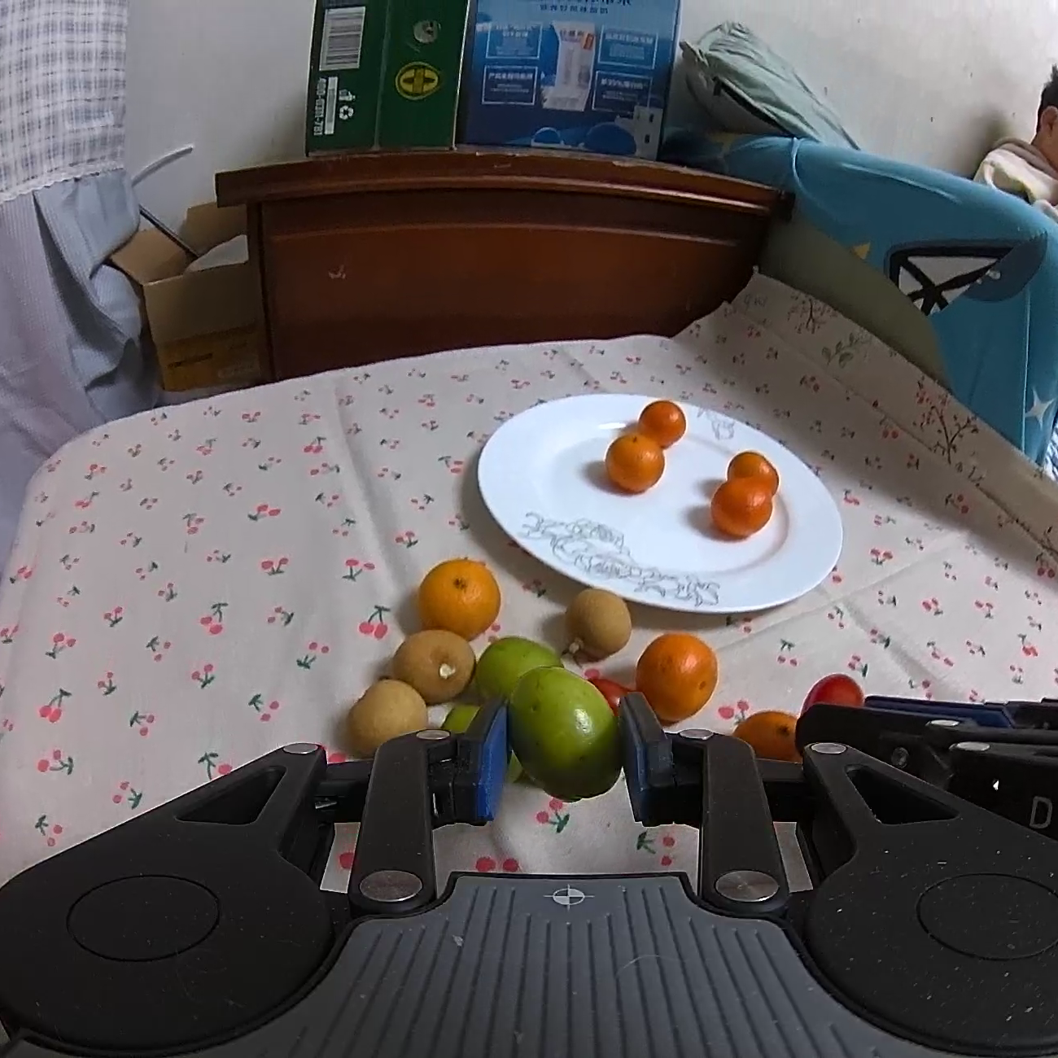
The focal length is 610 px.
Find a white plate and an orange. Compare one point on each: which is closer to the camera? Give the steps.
White plate: pixel (657, 548), depth ≈ 30.2 cm
Orange: pixel (679, 666), depth ≈ 21.4 cm
Depths: 21.4 < 30.2
Closer to the camera: orange
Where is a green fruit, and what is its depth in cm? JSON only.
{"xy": [566, 736], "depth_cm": 13.4}
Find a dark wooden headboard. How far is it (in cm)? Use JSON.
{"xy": [413, 251], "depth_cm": 42.9}
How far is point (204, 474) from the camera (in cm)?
31.4
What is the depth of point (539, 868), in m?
0.176
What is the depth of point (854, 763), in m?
0.089
